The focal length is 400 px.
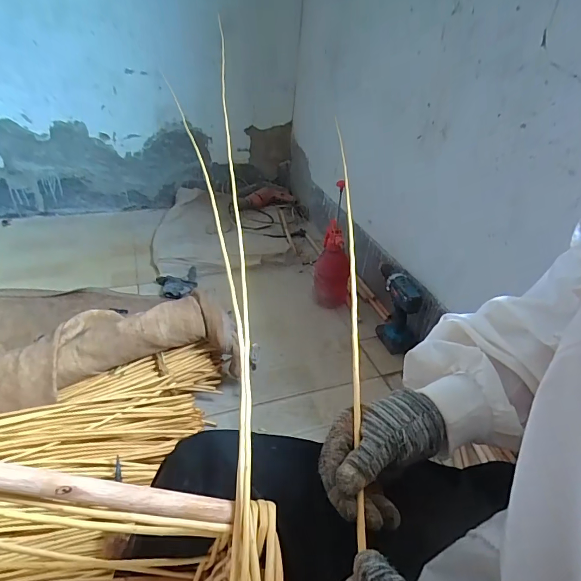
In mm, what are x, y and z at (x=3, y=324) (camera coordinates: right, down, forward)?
(-825, 98, 1136)

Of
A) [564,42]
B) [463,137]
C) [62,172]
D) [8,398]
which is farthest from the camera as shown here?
[62,172]

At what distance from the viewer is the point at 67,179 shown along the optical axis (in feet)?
5.574

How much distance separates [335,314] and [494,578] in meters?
1.036

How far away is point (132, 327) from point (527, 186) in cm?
85.1

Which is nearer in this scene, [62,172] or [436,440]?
[436,440]

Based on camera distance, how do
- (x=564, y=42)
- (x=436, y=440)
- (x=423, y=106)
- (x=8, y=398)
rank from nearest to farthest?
(x=436, y=440) < (x=564, y=42) < (x=8, y=398) < (x=423, y=106)

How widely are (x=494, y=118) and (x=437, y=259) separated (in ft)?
1.141

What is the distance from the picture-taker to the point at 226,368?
100.5 centimetres

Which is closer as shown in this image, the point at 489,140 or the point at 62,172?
the point at 489,140

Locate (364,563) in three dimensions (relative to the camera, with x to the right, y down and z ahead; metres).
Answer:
(0.043, 0.157, 0.226)

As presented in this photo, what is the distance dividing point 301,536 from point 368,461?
0.099 metres

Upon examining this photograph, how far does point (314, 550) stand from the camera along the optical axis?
329 millimetres

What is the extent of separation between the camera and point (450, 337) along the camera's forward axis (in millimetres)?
412

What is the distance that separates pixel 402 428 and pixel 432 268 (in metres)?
0.828

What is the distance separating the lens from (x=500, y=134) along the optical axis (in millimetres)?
817

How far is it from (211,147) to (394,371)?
1.370 metres

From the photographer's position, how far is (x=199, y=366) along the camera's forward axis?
35.31 inches

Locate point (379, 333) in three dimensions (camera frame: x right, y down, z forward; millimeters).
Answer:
(273, 132, 1207)

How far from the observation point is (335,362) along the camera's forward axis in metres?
1.115

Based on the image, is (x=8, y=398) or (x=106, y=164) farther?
(x=106, y=164)

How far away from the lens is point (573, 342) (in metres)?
0.244

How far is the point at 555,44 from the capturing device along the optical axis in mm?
703
